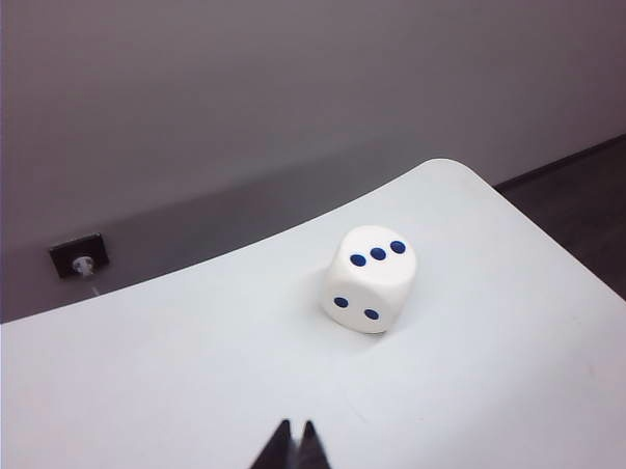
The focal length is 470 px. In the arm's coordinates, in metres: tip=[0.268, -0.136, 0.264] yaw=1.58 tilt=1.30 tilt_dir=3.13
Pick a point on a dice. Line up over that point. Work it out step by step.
Dice: at (371, 278)
Where the gripper would land: below the picture
Error right in the picture ≈ 0.059 m
Error up in the picture ≈ 0.253 m
Picture right, in the arm's axes = (cos(yaw), sin(yaw)) = (cos(1.58), sin(1.58)) = (-0.009, 1.000)
Picture up, in the arm's axes = (-sin(yaw), cos(yaw)) = (-1.000, -0.009)
Move = error right × picture right + error up × picture up = 0.059 × (-0.009, 1.000) + 0.253 × (-1.000, -0.009) = (-0.254, 0.057) m
Goal = tip + move = (0.268, -0.136) + (-0.254, 0.057) = (0.014, -0.079) m
Length of the move = √((-0.254)² + 0.057²) = 0.260 m
Lined up before moving (within 0.02 m)? 0.260 ≥ 0.02, so no
